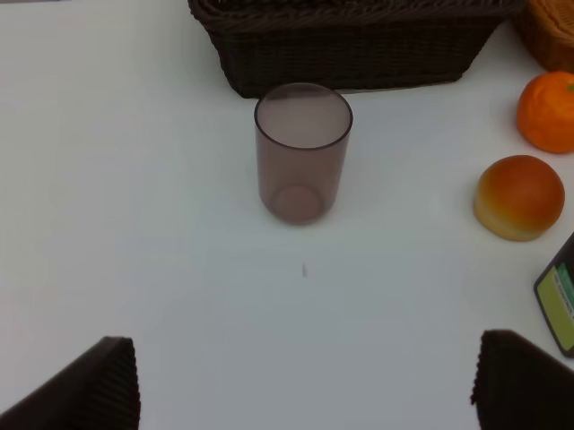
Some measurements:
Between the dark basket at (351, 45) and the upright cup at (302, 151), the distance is 17 centimeters.
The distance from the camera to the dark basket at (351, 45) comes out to 48 centimeters.
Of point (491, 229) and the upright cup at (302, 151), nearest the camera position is the upright cup at (302, 151).
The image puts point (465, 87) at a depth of 55 centimeters.
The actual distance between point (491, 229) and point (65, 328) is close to 33 centimeters.
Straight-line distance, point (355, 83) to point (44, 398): 47 centimeters.
